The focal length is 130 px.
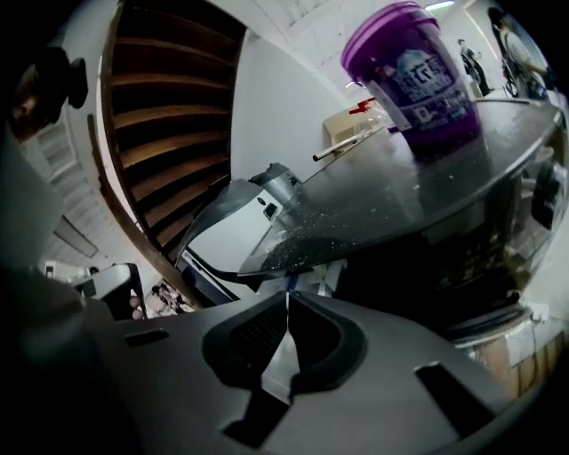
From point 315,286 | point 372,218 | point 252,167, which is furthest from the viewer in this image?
point 252,167

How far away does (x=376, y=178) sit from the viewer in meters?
0.161

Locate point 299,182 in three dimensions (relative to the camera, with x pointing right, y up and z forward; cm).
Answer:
(11.3, 44.2, 131.8)

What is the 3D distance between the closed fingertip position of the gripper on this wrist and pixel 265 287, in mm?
167

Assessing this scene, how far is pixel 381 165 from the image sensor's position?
0.176 m

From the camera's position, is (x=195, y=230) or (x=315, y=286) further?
(x=195, y=230)

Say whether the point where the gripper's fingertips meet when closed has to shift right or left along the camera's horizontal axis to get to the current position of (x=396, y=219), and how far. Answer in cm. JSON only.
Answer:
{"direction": "right", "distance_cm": 9.2}

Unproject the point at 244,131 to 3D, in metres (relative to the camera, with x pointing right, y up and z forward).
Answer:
(-0.502, 1.111, 1.335)

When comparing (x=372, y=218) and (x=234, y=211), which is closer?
(x=372, y=218)

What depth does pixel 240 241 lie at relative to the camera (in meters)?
0.498

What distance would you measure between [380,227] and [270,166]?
4.040ft

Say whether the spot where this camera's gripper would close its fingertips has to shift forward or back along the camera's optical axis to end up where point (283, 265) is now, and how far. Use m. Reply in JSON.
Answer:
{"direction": "forward", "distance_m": 0.058}

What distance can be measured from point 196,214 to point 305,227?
60.3 cm

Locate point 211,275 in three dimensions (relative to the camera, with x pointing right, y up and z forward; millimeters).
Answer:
(-362, -230, 562)

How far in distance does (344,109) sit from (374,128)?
0.767 metres

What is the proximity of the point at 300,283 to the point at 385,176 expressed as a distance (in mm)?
196

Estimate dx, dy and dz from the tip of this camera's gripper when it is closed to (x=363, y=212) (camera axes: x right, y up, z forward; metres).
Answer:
(0.085, 0.067, 0.022)

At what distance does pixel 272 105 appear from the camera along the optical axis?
3.670 feet

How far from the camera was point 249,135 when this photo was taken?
4.470 feet

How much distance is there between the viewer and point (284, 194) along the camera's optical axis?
112.4 centimetres

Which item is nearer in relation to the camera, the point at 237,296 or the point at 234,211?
the point at 234,211

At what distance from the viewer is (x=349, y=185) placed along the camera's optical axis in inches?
8.34

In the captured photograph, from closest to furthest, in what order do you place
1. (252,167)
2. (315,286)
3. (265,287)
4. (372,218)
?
(372,218)
(315,286)
(265,287)
(252,167)

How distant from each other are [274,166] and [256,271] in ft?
3.746

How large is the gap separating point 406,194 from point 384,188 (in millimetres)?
35

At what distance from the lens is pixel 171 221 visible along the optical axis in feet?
3.918

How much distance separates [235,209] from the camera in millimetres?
507
